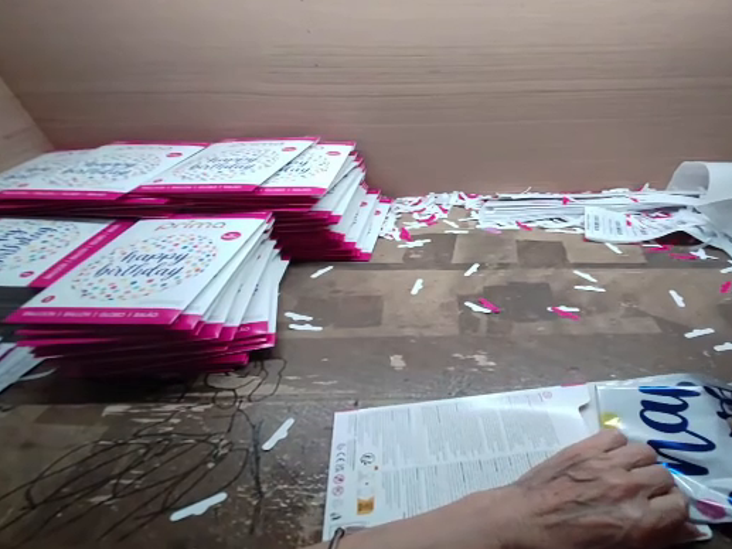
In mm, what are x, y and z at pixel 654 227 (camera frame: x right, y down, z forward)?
(380, -84, 524)

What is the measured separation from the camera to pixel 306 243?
1.751ft

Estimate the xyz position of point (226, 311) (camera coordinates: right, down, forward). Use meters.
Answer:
(-0.111, 0.041, 0.408)

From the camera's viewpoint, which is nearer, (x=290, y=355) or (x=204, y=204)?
(x=290, y=355)

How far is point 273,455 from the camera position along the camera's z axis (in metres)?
0.34

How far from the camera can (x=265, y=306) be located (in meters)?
0.45

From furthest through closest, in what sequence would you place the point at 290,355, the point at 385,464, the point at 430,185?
the point at 430,185, the point at 290,355, the point at 385,464

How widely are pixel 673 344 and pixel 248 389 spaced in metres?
0.38

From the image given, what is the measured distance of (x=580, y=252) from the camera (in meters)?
0.51

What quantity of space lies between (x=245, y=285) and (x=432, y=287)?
18.4 centimetres

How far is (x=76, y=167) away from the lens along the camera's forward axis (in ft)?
1.93

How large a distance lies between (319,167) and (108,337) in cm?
30.3

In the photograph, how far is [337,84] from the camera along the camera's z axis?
1.874 feet

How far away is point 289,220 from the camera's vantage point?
514 mm

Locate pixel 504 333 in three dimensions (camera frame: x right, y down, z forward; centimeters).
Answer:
(13.1, 7.5, 40.7)

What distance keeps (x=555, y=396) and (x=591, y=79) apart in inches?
19.52

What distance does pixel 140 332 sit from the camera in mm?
387

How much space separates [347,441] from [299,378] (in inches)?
3.57

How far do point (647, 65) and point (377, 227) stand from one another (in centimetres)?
42.5

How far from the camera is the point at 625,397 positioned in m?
0.31

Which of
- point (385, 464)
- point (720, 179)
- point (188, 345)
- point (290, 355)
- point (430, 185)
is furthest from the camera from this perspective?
point (430, 185)

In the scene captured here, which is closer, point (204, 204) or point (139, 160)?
point (204, 204)

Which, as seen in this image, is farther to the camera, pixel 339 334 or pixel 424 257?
pixel 424 257
